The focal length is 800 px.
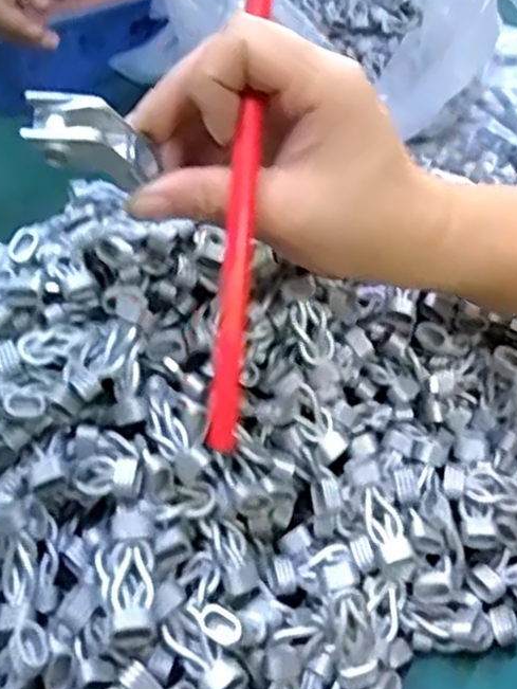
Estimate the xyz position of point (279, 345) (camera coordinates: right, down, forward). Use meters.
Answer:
(0.009, 0.000, 0.350)

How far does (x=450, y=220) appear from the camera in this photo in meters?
0.28

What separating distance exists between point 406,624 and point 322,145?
0.634 feet

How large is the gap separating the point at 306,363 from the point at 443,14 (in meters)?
0.27

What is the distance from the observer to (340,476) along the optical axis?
13.22 inches

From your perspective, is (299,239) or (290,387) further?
(290,387)

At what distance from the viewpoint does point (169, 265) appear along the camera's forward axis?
0.34 metres

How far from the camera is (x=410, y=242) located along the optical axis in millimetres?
284

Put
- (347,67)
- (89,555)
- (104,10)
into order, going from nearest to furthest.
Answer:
(347,67)
(89,555)
(104,10)

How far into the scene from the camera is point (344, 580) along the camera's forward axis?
11.90 inches

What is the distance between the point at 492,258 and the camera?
28.9 centimetres

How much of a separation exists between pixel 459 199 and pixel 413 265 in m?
0.03

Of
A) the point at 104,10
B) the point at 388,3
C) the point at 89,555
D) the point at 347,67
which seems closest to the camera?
the point at 347,67

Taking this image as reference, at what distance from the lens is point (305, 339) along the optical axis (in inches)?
13.06

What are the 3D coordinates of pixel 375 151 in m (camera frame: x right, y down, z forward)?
(0.040, -0.066, 0.269)

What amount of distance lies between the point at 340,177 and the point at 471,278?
6.6cm

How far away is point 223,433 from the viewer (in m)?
0.26

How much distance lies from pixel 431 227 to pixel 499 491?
126 mm

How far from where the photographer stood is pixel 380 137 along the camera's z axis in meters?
0.27

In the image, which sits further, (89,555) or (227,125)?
(89,555)

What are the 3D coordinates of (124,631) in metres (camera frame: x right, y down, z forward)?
(-0.044, 0.094, 0.277)

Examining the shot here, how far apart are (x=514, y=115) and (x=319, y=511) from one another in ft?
1.23
